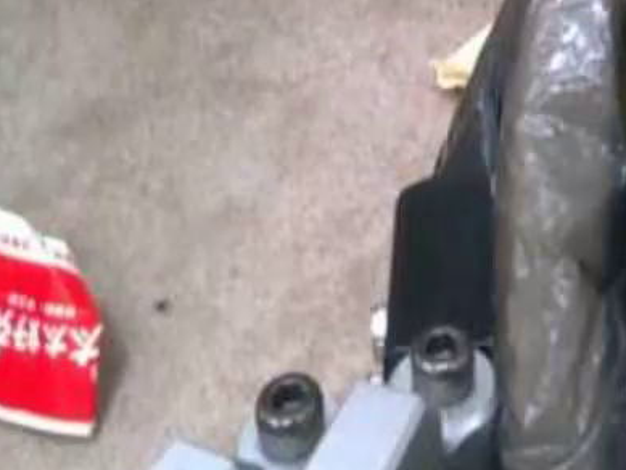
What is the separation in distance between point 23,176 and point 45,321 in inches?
7.30

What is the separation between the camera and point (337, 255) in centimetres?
67.4

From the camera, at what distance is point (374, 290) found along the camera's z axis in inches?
25.63

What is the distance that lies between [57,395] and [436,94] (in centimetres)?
39.3

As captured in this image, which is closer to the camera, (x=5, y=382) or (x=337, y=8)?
(x=5, y=382)

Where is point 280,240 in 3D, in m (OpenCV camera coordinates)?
(-0.025, 0.003, 0.688)

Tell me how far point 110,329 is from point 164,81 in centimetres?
22.8

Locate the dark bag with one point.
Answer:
(560, 79)

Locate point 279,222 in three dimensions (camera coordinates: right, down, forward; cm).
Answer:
(-2.7, -0.9, 69.9)

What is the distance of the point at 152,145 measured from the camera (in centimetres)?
76.3

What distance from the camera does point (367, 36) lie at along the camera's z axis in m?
0.829

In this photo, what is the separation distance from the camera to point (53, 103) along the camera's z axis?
803 mm

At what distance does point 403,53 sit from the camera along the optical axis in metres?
0.808

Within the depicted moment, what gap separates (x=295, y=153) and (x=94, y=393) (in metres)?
0.240

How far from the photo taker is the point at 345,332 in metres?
0.632

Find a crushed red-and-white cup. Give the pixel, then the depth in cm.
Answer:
(7,342), 61.0 cm

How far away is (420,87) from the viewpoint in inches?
30.59

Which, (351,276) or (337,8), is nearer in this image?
(351,276)
